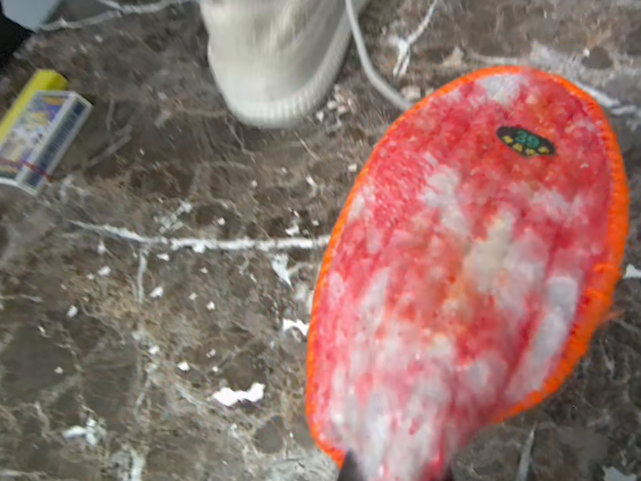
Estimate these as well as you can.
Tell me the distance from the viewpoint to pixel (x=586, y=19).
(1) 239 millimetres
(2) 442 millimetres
1

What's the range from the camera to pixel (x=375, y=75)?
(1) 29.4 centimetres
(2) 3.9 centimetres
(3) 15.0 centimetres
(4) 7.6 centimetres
1

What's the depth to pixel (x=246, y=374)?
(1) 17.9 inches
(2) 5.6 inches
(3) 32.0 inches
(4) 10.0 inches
4

